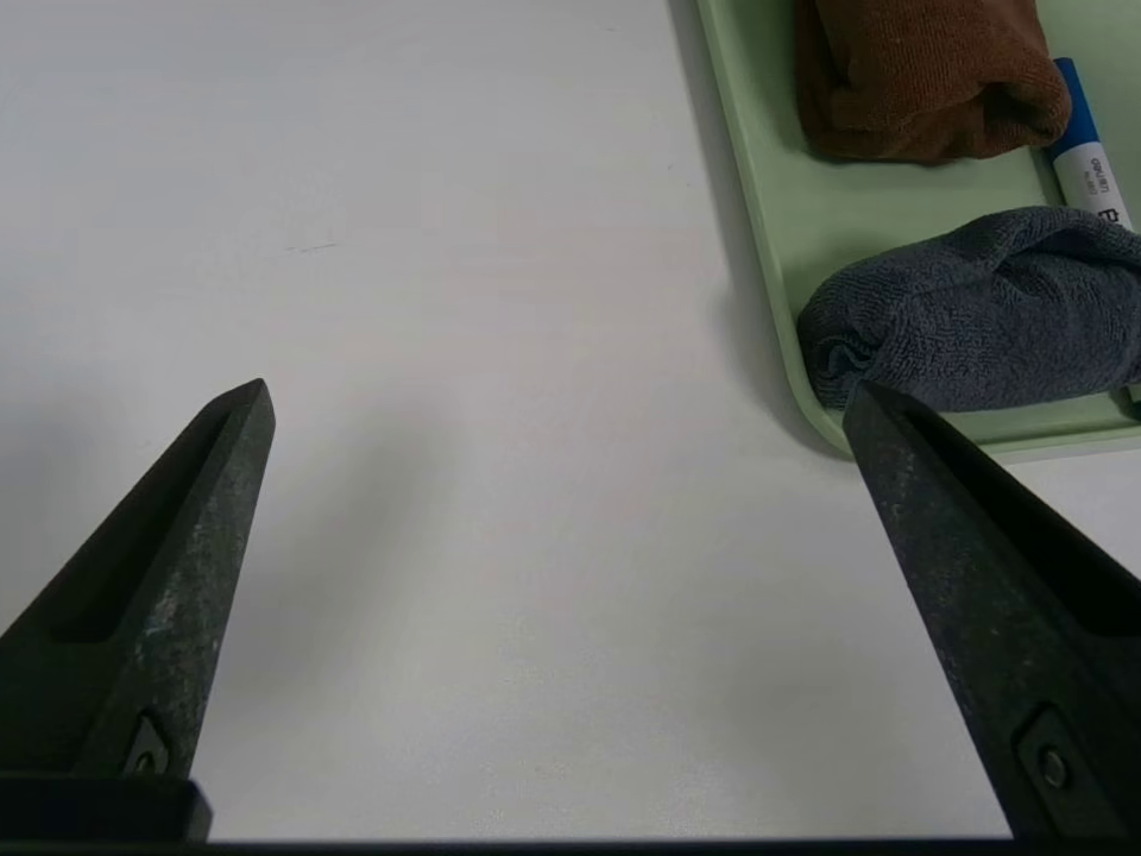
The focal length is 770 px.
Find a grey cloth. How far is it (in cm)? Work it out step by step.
Pixel: (1002, 310)
Edges: (980, 218), (1017, 407)
Apparent span = √((1017 − 980)² + (407 − 218)²) = 193 px
Physical span ≈ 5.9 cm
Distance = focal length × physical span ÷ apparent span = 770 × 5.9 ÷ 193 = 23.5 cm
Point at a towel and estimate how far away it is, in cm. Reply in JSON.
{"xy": [925, 76], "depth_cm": 24.4}
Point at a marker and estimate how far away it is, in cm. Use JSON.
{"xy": [1091, 168], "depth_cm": 28.8}
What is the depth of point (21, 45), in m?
0.253
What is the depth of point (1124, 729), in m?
0.064
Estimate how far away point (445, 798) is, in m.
0.215
